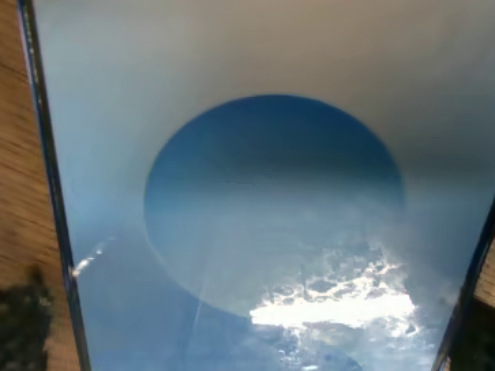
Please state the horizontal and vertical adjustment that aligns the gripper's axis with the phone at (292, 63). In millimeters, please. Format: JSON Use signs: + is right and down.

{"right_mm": 6, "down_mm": -56}

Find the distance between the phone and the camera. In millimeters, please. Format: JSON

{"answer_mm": 65}

